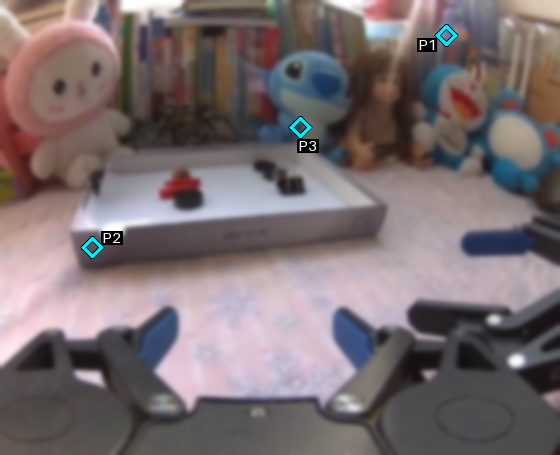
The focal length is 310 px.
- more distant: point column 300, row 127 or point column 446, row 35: point column 446, row 35
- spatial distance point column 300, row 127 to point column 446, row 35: 58cm
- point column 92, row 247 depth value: 22cm
